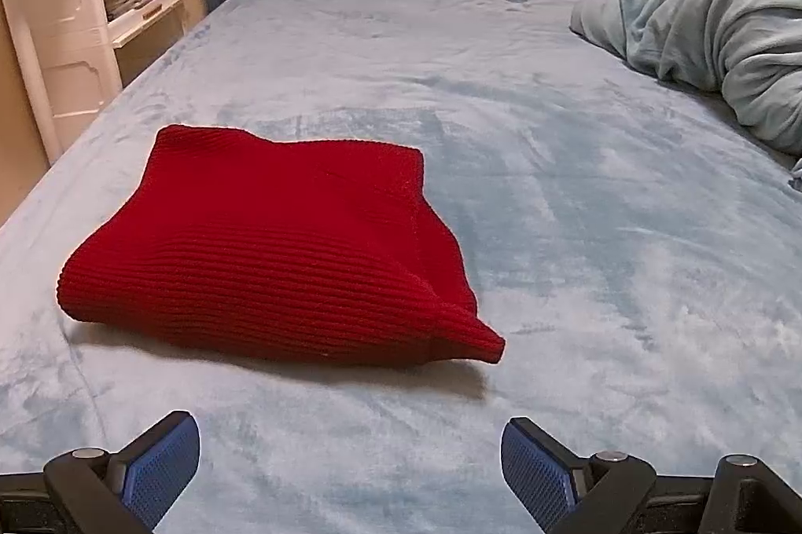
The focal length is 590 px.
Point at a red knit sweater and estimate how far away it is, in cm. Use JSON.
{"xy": [248, 246], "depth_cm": 41.7}
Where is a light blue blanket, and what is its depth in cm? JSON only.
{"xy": [681, 309], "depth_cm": 47.0}
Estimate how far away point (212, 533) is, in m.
0.34
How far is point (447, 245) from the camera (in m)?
0.52
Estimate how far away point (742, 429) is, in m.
0.37
